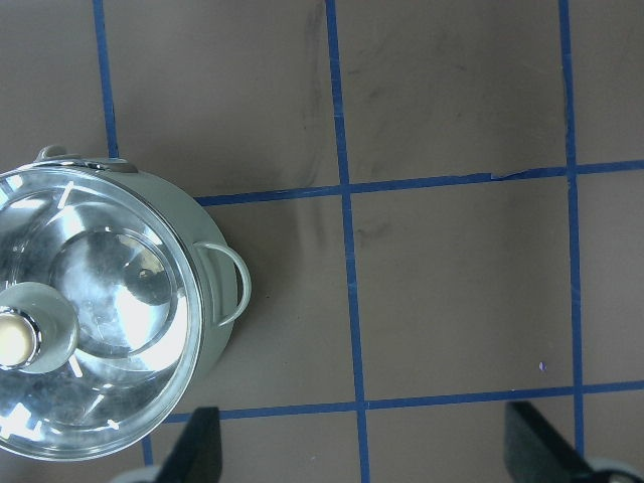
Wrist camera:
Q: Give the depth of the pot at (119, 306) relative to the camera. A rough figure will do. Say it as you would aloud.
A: forty-six centimetres
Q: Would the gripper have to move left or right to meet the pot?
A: left
